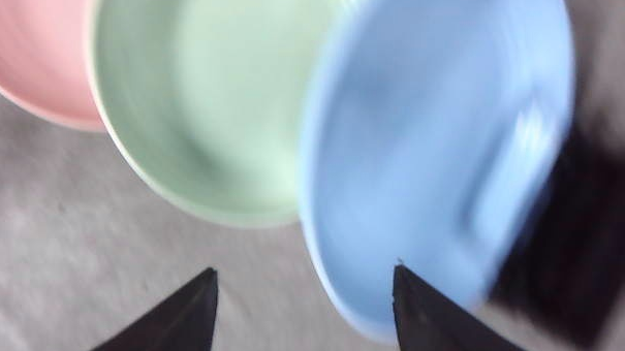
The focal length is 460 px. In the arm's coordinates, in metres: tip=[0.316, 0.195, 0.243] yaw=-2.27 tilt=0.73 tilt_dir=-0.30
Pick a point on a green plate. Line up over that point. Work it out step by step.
Green plate: at (226, 64)
Going straight down, the gripper lands at: (376, 295)
Error right in the picture ≈ -0.093 m
Error up in the picture ≈ 0.144 m
Picture right, in the arm's axes = (cos(yaw), sin(yaw)) = (cos(-2.27), sin(-2.27)) = (-0.644, -0.765)
Picture up, in the arm's axes = (-sin(yaw), cos(yaw)) = (0.765, -0.644)
Move = error right · picture right + error up · picture up = -0.093 · (-0.644, -0.765) + 0.144 · (0.765, -0.644) = (0.170, -0.022) m
Goal = tip + move = (0.316, 0.195) + (0.170, -0.022) = (0.486, 0.173) m
Length of the move = √(0.170² + (-0.022)²) = 0.171 m
Lined up already (within 0.02 m)? 0.171 ≥ 0.02, so no
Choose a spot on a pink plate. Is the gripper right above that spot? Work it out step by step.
Pink plate: at (26, 18)
Going straight down, the gripper lands at: (376, 295)
Error right in the picture ≈ -0.248 m
Error up in the picture ≈ 0.197 m
Picture right, in the arm's axes = (cos(yaw), sin(yaw)) = (cos(-2.27), sin(-2.27)) = (-0.644, -0.765)
Picture up, in the arm's axes = (-sin(yaw), cos(yaw)) = (0.765, -0.644)
Move = error right · picture right + error up · picture up = -0.248 · (-0.644, -0.765) + 0.197 · (0.765, -0.644) = (0.310, 0.063) m
Goal = tip + move = (0.316, 0.195) + (0.310, 0.063) = (0.626, 0.258) m
Length of the move = √(0.310² + 0.063²) = 0.316 m
Lined up (within 0.02 m)? 0.316 ≥ 0.02, so no
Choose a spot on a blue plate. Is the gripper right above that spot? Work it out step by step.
Blue plate: at (450, 121)
Going straight down, the gripper lands at: (376, 295)
Error right in the picture ≈ 0.039 m
Error up in the picture ≈ 0.093 m
Picture right, in the arm's axes = (cos(yaw), sin(yaw)) = (cos(-2.27), sin(-2.27)) = (-0.644, -0.765)
Picture up, in the arm's axes = (-sin(yaw), cos(yaw)) = (0.765, -0.644)
Move = error right · picture right + error up · picture up = 0.039 · (-0.644, -0.765) + 0.093 · (0.765, -0.644) = (0.046, -0.090) m
Goal = tip + move = (0.316, 0.195) + (0.046, -0.090) = (0.362, 0.105) m
Length of the move = √(0.046² + (-0.090)²) = 0.101 m
Lined up (within 0.02 m)? 0.101 ≥ 0.02, so no
